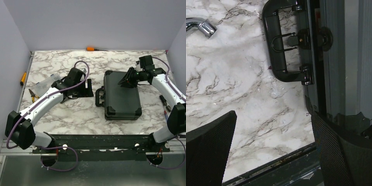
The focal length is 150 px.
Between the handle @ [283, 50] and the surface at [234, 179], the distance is 28.4 centimetres.
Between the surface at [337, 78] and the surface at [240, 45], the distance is 16.3 centimetres.
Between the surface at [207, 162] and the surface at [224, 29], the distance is 20.7 centimetres.
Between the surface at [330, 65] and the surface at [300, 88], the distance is 11.0 centimetres.
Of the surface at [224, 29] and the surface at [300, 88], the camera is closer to the surface at [224, 29].
